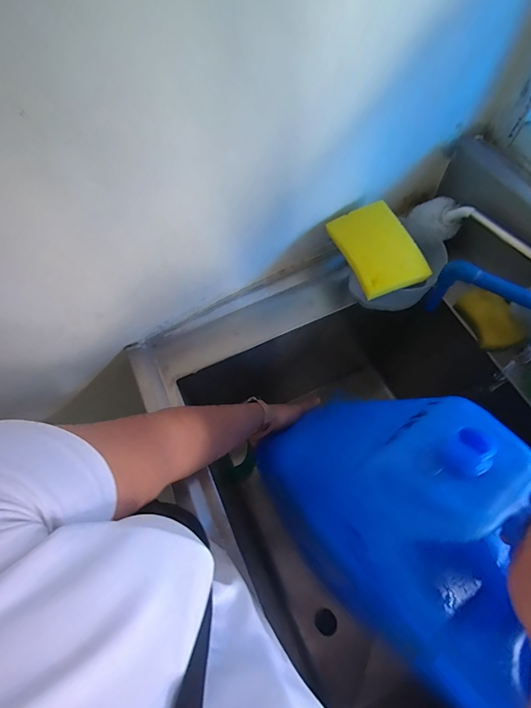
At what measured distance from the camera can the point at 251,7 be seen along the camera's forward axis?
303 mm

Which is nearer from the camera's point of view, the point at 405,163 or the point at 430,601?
the point at 430,601

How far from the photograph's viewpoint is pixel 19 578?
166 mm

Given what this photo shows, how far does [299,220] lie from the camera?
549mm

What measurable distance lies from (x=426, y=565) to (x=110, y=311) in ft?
1.56

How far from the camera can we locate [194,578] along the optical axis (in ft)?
0.77

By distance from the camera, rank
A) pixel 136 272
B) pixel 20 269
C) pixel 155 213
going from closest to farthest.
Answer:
pixel 20 269
pixel 155 213
pixel 136 272

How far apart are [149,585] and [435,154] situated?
2.276 ft

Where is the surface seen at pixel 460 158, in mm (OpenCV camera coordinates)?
(305, -305, 564)

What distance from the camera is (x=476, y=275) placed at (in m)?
0.49

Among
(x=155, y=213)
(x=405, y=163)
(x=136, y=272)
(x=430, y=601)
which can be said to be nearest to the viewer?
(x=430, y=601)

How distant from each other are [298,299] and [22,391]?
449 mm

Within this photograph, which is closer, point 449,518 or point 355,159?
point 449,518

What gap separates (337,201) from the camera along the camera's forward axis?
0.56 metres

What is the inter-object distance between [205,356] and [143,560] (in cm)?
38.8

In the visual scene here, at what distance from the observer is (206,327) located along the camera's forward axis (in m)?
0.60

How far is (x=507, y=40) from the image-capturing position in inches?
18.67

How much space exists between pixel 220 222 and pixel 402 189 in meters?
0.36

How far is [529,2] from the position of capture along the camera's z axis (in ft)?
1.44

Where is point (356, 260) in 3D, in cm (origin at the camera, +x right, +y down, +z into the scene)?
(13.5, -13.9, 53.9)

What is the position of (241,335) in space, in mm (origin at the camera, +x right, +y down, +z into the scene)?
(-41, -31, 605)

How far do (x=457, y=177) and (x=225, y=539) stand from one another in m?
0.65

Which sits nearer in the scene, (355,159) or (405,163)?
(355,159)
